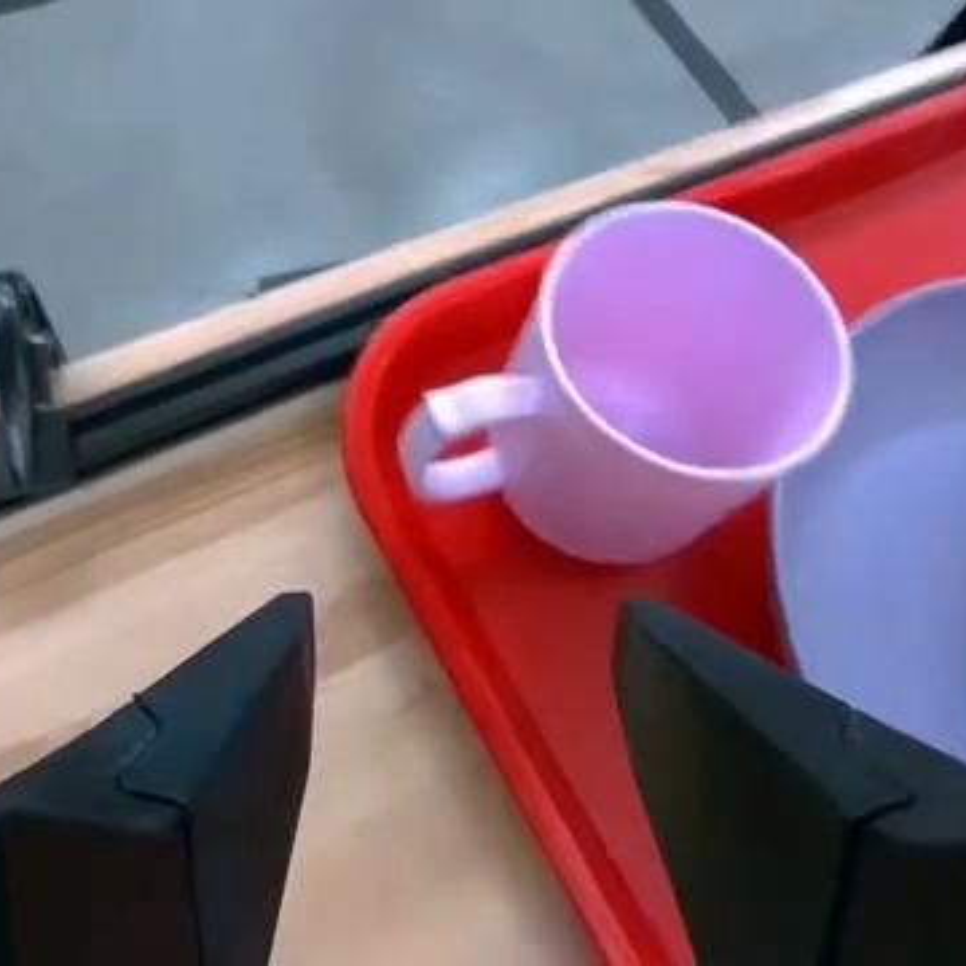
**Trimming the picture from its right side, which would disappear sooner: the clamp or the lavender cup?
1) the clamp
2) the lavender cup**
2

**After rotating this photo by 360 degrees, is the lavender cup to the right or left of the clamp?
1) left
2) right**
2

